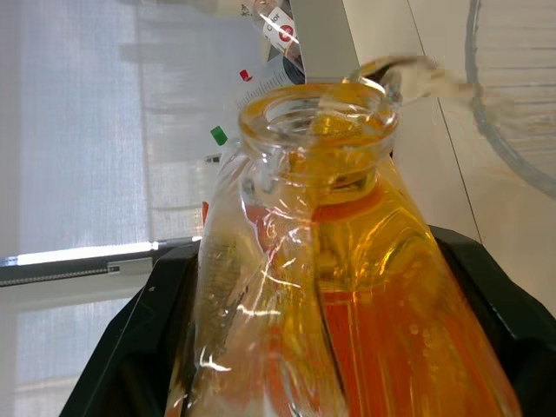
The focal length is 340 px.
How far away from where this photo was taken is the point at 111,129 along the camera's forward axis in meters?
0.647

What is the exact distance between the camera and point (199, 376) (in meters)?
0.063

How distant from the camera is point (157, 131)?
0.661m

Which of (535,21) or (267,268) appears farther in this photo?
(535,21)

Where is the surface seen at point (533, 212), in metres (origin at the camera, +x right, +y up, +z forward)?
(0.121, -0.002, 0.158)

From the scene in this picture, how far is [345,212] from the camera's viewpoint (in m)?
0.075

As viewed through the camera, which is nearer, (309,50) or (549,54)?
(549,54)

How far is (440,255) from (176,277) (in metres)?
0.056

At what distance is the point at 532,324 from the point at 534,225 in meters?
0.125

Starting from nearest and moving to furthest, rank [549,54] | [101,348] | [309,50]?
[101,348] → [549,54] → [309,50]

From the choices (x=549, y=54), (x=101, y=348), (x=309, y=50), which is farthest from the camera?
(x=309, y=50)

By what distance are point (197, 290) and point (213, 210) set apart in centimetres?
2.0

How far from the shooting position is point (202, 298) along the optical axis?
70 mm

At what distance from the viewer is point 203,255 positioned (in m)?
0.076

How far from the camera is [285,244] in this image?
0.071 m

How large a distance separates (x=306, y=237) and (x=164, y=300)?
3.1 centimetres

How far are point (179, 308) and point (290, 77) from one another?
0.313m

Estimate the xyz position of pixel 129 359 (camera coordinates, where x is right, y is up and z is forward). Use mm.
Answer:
(-26, -26, 59)

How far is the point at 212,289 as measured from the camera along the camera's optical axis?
0.230 feet

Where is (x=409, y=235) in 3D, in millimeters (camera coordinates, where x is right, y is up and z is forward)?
(29, -6, 75)

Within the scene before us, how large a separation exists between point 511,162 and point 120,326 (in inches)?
7.24

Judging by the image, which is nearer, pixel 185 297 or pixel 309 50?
pixel 185 297

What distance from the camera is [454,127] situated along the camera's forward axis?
0.661 ft
